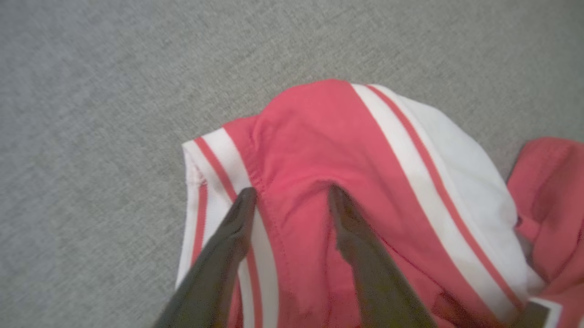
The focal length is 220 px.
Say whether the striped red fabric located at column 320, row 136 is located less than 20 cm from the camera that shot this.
yes
